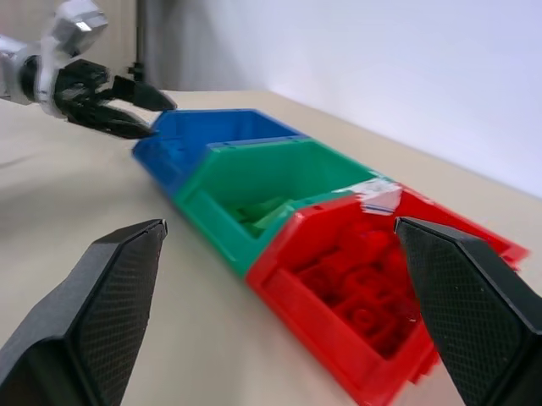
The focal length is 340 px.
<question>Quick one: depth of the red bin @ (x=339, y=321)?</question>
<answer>205 mm</answer>
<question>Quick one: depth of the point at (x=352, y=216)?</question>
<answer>281 mm</answer>
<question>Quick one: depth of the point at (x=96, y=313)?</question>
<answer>61 mm</answer>
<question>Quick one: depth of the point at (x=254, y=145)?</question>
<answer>339 mm</answer>
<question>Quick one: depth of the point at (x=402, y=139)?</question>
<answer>723 mm</answer>
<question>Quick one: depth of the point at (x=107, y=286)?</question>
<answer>65 mm</answer>
